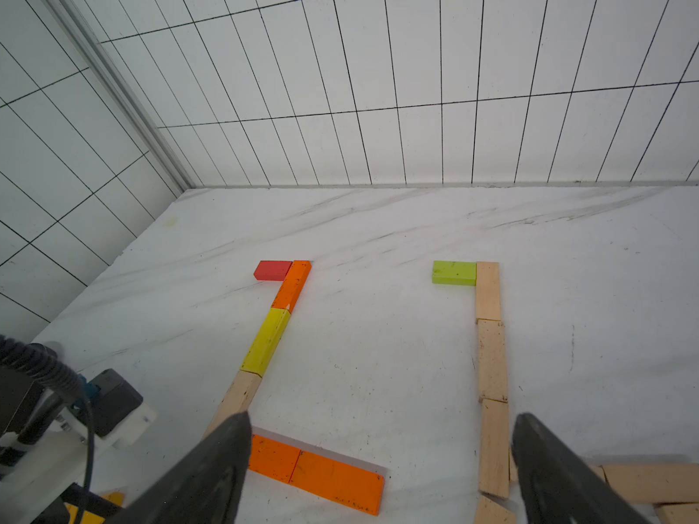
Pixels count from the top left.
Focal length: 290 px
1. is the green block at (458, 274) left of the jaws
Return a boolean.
false
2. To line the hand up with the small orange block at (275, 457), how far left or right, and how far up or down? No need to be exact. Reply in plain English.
Lining up the fingers on the small orange block at (275, 457) means moving them 110 mm to the left and 216 mm down.
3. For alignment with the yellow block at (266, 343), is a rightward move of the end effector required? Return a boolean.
false
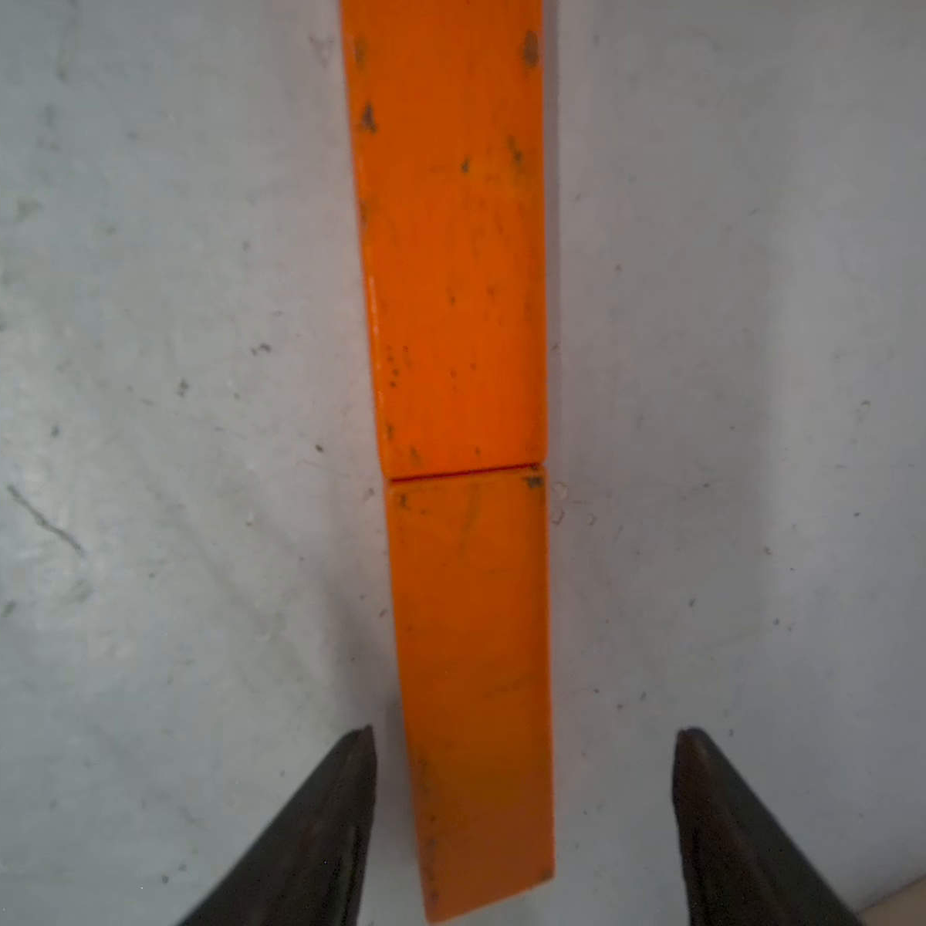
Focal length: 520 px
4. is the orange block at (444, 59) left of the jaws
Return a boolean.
true
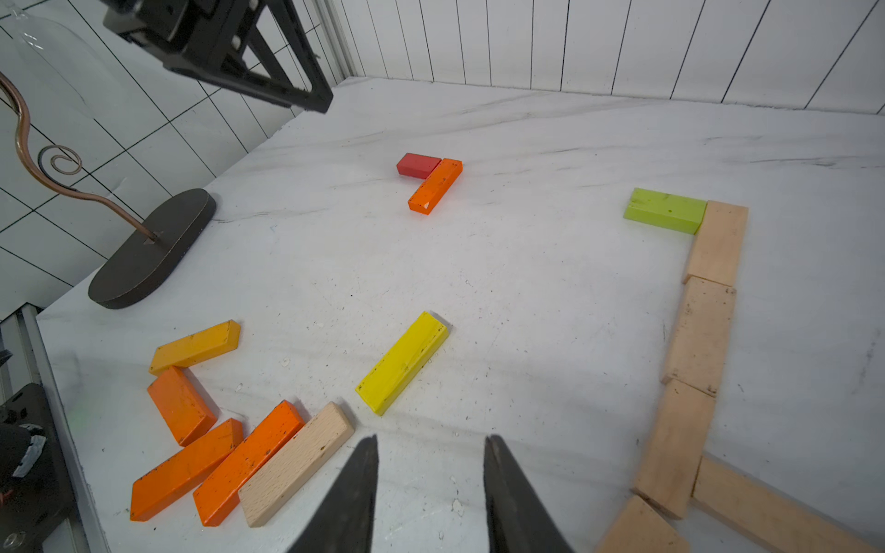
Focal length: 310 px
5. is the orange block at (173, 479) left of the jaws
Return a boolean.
true
